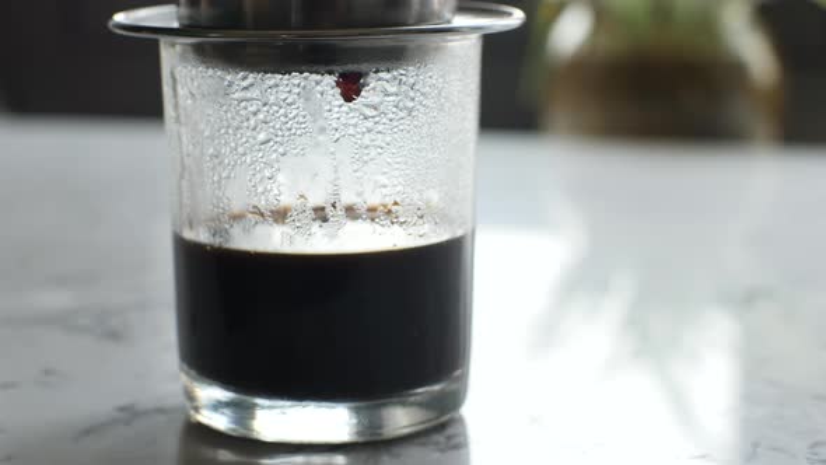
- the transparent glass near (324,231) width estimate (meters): 0.066
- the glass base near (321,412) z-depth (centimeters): 41.2
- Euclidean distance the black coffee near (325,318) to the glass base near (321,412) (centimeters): 2.2
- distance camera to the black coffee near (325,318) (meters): 0.407
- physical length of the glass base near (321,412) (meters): 0.059
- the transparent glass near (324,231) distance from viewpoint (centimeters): 41.1
